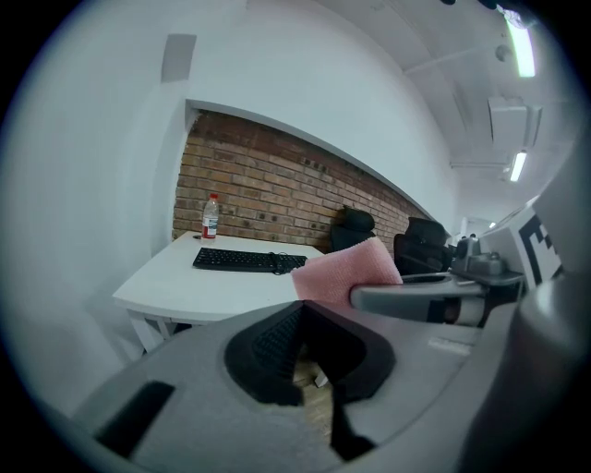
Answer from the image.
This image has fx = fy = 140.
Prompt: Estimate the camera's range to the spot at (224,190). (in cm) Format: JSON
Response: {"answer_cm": 70.3}

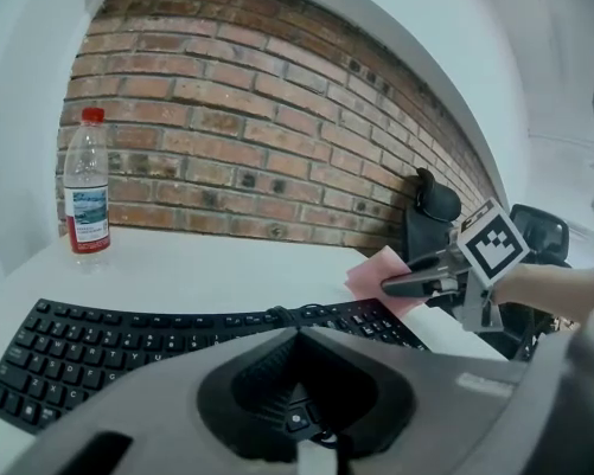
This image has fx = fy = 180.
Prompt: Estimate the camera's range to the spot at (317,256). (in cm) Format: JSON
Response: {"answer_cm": 45.6}

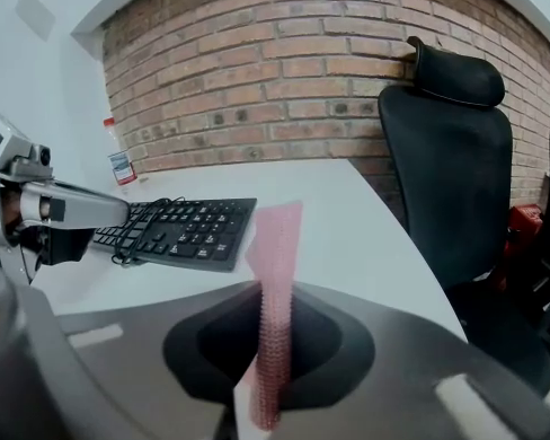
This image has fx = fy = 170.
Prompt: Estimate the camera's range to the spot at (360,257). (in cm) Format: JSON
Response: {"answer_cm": 17.2}

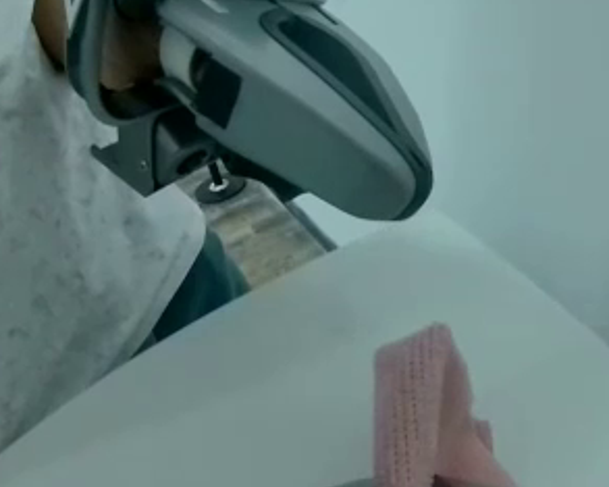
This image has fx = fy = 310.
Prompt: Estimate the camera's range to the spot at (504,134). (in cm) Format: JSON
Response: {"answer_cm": 42.3}

